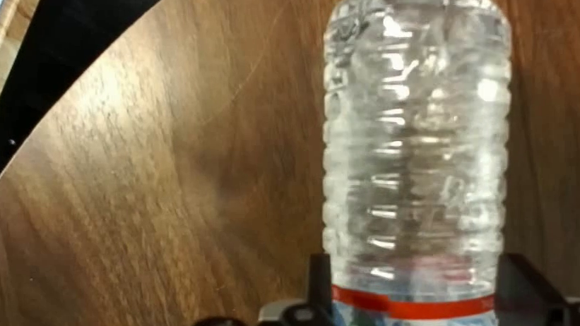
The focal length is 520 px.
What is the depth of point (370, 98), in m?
0.15
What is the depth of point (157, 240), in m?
0.21
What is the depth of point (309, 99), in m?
0.21
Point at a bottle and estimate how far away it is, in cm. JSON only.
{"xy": [419, 35], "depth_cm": 14.2}
